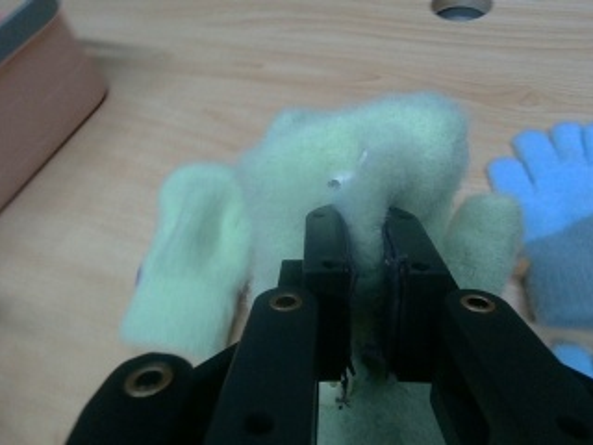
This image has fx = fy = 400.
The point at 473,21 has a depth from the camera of 0.315 m.
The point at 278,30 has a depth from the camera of 0.359 m.
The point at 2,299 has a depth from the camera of 0.257 m.
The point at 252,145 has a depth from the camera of 0.287 m.
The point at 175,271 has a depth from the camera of 0.215 m.
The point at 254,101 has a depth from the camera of 0.312 m.
